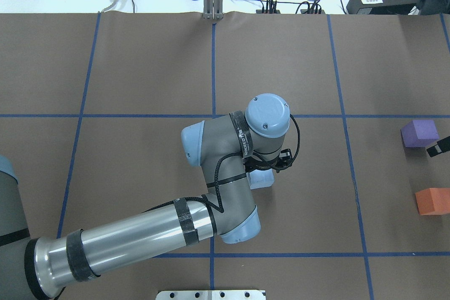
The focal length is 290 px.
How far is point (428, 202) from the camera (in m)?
0.770
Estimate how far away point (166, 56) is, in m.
0.976
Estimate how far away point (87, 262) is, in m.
0.443
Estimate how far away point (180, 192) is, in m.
0.816
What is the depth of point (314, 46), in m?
0.994
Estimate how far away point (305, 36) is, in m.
1.014
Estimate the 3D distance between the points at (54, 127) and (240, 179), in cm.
65.7
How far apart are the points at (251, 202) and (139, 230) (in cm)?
19.3
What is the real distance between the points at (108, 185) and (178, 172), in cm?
19.5
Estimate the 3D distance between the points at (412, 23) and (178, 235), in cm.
109.5
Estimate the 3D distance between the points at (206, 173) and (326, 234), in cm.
44.2
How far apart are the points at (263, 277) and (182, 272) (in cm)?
20.3
